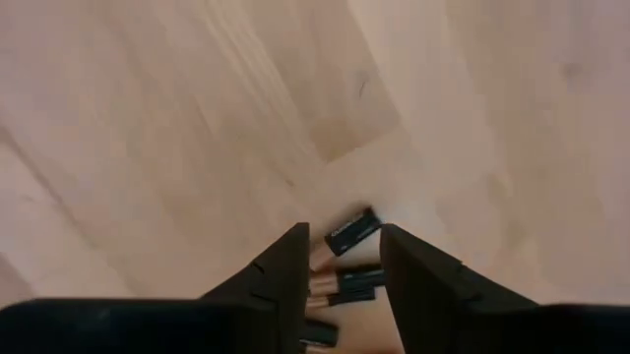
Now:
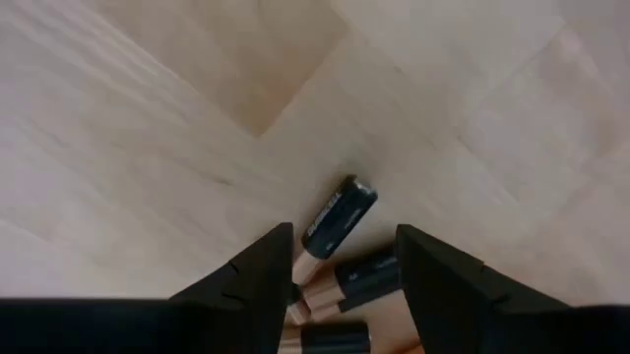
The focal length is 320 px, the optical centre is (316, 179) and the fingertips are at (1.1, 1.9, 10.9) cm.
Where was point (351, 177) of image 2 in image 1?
[370, 207]
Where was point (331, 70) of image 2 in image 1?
[382, 142]
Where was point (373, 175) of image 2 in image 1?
[383, 211]
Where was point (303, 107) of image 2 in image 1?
[359, 156]
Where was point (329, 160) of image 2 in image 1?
[360, 192]
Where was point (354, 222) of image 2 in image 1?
[365, 236]
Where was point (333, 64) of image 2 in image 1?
[385, 139]
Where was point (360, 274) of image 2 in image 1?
[353, 276]
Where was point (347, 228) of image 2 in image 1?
[359, 239]
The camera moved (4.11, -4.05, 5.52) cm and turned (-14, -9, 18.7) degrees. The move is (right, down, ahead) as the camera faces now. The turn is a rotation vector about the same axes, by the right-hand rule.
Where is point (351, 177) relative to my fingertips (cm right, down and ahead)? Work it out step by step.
Same point in image 1: (370, 207)
Lens distortion: small
With the camera's turn undone = (370, 207) rotated by (14, 9, -18.7) degrees = (418, 101)
Disparity in y = 101 - 177 = -76 px
Pixels from centre = 101 - 179 = -78 px
Depth = (focal length · move down - pixels from centre · move ahead) / disparity = (320 · (-4.05) - (-78) · 5.52) / (-76) = (-1296 - (-430.56)) / (-76) = -865.44 / (-76) = 11.4 cm
Right of the camera = (x - centre x) · depth / focal length = (351 - 316) · 11.4 / 320 = 1.2 cm
Down from the camera = (y - centre y) · depth / focal length = (177 - 179) · 11.4 / 320 = -0.1 cm
From the fingertips = (right, down, depth) - fingertips = (1.2, -0.1, 11.4) - (1.1, 1.9, 10.9) = (0.1, -2.0, 0.5) cm
Between the fingers? maybe
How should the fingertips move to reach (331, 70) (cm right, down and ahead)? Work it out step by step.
Same point in image 1: (382, 142)
Lens distortion: small
With the camera's turn undone = (382, 142) rotated by (14, 9, -18.7) degrees = (412, 25)
Disparity in x = 412 - 331 = 81 px
Pixels from centre = 412 - 316 = 96 px
Depth = (focal length · move right - pixels from centre · move ahead) / disparity = (320 · 4.11 - 96 · 5.52) / 81 = (1315.2 - 529.92) / 81 = 785.28 / 81 = 9.7 cm
Right of the camera = (x - centre x) · depth / focal length = (331 - 316) · 9.7 / 320 = 0.5 cm
Down from the camera = (y - centre y) · depth / focal length = (70 - 179) · 9.7 / 320 = -3.3 cm
From the fingertips = (right, down, depth) - fingertips = (0.5, -3.3, 9.7) - (1.1, 1.9, 10.9) = (-0.6, -5.2, -1.2) cm
Between the fingers? no
